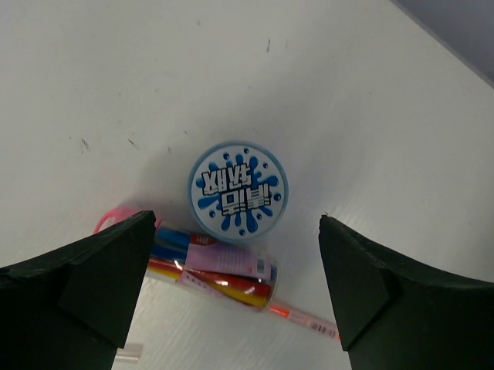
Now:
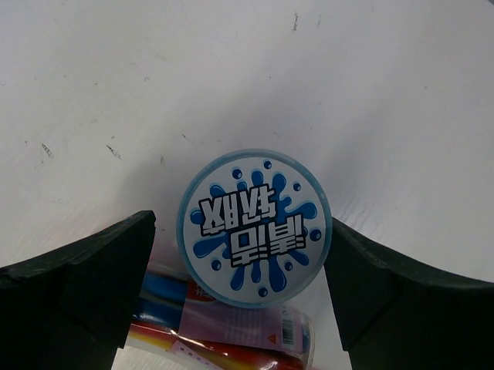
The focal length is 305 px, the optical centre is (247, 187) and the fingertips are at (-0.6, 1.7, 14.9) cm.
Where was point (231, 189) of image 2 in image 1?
[222, 166]
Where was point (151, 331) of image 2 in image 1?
[165, 265]
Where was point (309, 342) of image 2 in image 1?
[275, 275]
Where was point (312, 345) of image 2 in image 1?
[278, 279]
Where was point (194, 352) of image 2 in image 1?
[196, 278]
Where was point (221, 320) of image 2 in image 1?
[214, 256]
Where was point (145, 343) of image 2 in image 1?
[161, 275]
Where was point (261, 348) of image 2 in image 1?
[242, 276]
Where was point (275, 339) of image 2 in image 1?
[252, 269]
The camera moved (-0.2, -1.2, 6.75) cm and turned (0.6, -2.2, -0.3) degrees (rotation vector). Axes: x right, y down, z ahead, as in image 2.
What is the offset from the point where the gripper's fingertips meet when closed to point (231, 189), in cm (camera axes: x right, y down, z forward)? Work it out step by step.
Match in image 1: (222, 166)
Lens distortion: small
Corrected for the turn = (222, 166) rotated by (-0.6, 2.2, 0.3) degrees = (234, 169)
Disparity in y = 169 − 189 = -20 px
Pixels from centre = 169 − 187 = -18 px
Depth = (focal length × move down − pixels from centre × move ahead) / disparity = (305 × (-1.2) − (-18) × 6.75) / (-20) = (-366 − (-121.5)) / (-20) = -244.5 / (-20) = 12.2 cm
Right of the camera = (x − centre x) × depth / focal length = (231 − 247) × 12.2 / 305 = -0.6 cm
Down from the camera = (y − centre y) × depth / focal length = (189 − 187) × 12.2 / 305 = 0.1 cm
Offset = (right, down, depth) − fingertips = (-0.6, 0.1, 12.2) − (-0.6, 1.7, 14.9) = (0.0, -1.6, -2.7) cm
Would closing now pinch that exact spot? no
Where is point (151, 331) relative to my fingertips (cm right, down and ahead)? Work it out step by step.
Match in image 1: (165, 265)
Lens distortion: small
Corrected for the turn = (165, 265) rotated by (-0.6, 2.2, 0.3) degrees = (177, 267)
Disparity in y = 267 − 331 = -64 px
Pixels from centre = 267 − 187 = 80 px
Depth = (focal length × move down − pixels from centre × move ahead) / disparity = (305 × (-1.2) − 80 × 6.75) / (-64) = (-366 − 540) / (-64) = -906 / (-64) = 14.2 cm
Right of the camera = (x − centre x) × depth / focal length = (151 − 247) × 14.2 / 305 = -4.5 cm
Down from the camera = (y − centre y) × depth / focal length = (331 − 187) × 14.2 / 305 = 6.7 cm
Offset = (right, down, depth) − fingertips = (-4.5, 6.7, 14.2) − (-0.6, 1.7, 14.9) = (-3.9, 5.0, -0.7) cm
Would closing now pinch that exact spot? no
